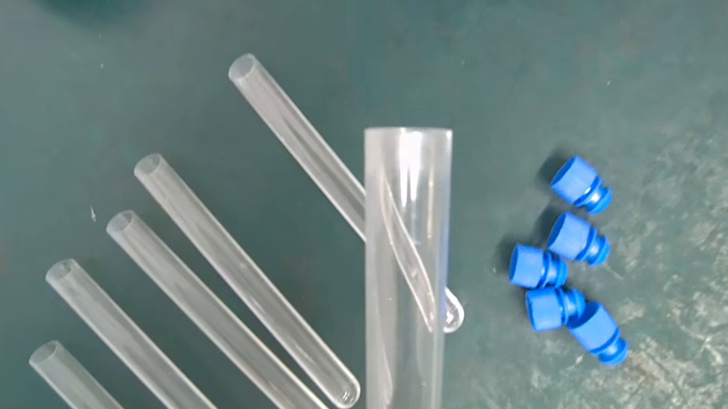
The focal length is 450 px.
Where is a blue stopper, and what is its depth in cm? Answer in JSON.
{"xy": [577, 181], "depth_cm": 17.1}
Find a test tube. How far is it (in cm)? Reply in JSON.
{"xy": [69, 281], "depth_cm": 24.0}
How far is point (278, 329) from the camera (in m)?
0.210
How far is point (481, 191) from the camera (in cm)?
18.8
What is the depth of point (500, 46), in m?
0.186
